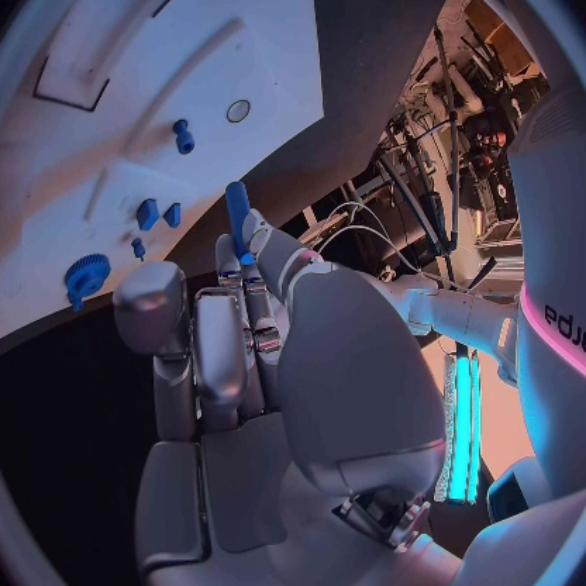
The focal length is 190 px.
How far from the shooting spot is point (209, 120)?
0.422ft

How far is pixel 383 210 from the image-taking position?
1326 mm

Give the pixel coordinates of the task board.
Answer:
(65, 131)

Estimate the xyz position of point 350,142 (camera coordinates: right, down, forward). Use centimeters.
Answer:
(11.7, -25.2, 33.7)

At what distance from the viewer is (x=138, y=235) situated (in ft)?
0.616

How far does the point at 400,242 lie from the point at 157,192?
1.524 meters

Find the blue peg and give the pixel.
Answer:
(235, 212)

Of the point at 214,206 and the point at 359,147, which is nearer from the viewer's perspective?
the point at 214,206

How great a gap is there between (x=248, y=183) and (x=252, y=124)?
125 mm

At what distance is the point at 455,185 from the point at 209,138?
695mm

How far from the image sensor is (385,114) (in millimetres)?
273

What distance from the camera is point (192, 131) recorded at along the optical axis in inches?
4.95

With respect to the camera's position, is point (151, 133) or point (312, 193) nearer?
point (151, 133)

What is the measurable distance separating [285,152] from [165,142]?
0.624 ft

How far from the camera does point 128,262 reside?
219 mm

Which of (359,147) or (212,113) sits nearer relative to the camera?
(212,113)

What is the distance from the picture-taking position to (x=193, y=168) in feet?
0.546

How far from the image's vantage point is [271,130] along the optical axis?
0.191 meters

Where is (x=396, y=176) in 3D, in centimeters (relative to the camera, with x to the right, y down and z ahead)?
(32.6, -29.8, 50.4)
